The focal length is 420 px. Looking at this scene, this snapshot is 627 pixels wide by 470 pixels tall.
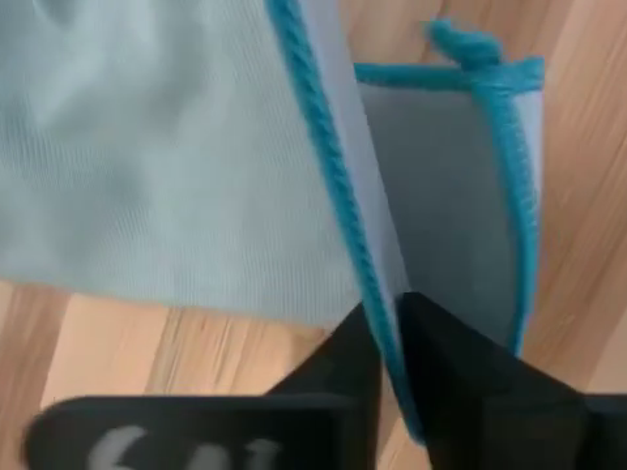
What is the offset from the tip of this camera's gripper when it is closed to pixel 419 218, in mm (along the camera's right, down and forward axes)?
(11, -25, 12)

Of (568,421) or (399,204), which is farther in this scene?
(399,204)

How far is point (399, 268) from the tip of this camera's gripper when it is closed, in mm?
12

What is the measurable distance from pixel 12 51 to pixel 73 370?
118 millimetres

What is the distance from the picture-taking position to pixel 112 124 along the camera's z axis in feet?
0.479

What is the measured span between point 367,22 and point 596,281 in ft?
0.327

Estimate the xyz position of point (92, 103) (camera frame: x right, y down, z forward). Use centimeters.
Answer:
(-7.3, -4.4, 14.7)

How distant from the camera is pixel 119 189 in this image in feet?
0.488

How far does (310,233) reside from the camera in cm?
13.2

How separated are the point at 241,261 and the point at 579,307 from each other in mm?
102

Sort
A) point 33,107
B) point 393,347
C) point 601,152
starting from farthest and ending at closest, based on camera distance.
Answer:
point 33,107, point 601,152, point 393,347

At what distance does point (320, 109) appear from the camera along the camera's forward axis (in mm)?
75

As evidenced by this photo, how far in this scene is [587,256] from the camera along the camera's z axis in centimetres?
10.9

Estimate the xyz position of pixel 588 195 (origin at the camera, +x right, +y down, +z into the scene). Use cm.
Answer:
(7.4, -1.1, 10.8)

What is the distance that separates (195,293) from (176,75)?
0.071 meters

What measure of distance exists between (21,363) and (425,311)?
175 mm

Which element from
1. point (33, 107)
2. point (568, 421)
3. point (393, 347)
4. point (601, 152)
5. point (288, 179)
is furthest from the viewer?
point (33, 107)

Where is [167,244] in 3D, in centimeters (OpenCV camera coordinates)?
(-4.9, 0.3, 14.7)

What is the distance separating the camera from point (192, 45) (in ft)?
0.442

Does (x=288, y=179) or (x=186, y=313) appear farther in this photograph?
(x=186, y=313)

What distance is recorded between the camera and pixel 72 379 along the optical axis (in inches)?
6.85

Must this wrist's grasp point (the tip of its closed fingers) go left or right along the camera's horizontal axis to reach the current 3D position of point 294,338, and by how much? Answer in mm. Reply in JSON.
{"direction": "left", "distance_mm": 26}

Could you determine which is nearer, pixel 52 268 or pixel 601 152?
pixel 601 152

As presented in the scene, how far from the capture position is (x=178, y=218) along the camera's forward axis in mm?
145

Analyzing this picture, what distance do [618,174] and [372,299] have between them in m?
0.079

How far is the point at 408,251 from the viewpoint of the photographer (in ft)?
0.398

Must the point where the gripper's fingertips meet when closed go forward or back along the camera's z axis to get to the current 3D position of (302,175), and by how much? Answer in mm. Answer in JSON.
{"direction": "forward", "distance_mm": 23}
